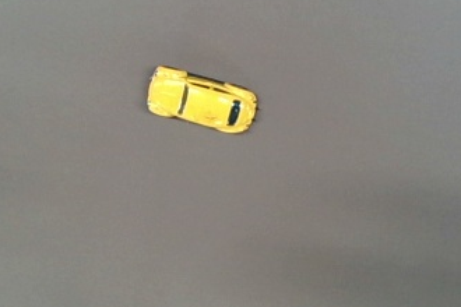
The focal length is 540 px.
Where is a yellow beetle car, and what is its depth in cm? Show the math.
Pixel: (224, 106)
Endpoints: (150, 87), (254, 114)
Apparent span = sqrt((254 - 150)^2 + (114 - 87)^2) = 107 px
Actual span: about 10.5 cm
Depth = focal length * actual span / apparent span = 540 * 10.5 / 107 = 53.0 cm
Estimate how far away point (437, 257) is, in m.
0.565
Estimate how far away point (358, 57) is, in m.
0.529
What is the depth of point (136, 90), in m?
0.555
